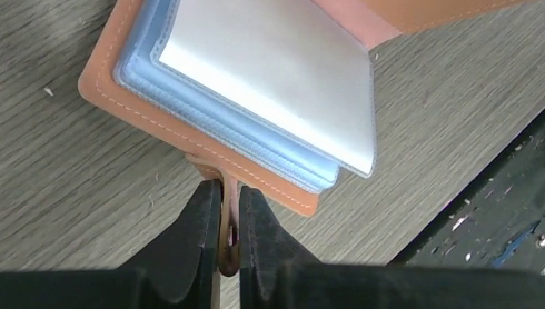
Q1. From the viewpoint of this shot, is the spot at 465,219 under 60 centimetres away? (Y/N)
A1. Y

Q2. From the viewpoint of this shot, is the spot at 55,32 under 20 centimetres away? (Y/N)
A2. Y

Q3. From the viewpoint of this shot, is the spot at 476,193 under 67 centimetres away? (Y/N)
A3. Y

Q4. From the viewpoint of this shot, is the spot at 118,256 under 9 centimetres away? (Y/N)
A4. N

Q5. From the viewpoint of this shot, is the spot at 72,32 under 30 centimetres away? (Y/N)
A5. Y

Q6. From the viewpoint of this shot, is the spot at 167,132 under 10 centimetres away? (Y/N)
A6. N

